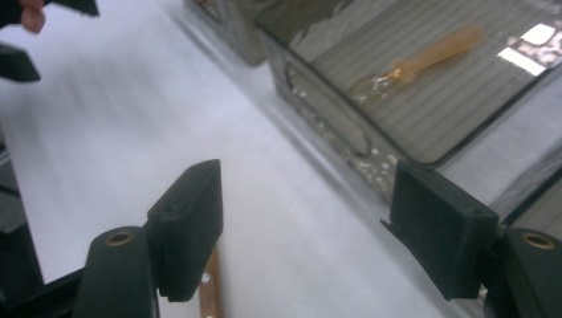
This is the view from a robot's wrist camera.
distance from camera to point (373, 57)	26 cm.
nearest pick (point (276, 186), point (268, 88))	Point (276, 186).
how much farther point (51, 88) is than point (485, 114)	9 cm.
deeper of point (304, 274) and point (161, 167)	Point (161, 167).
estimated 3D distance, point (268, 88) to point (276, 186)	10 cm.
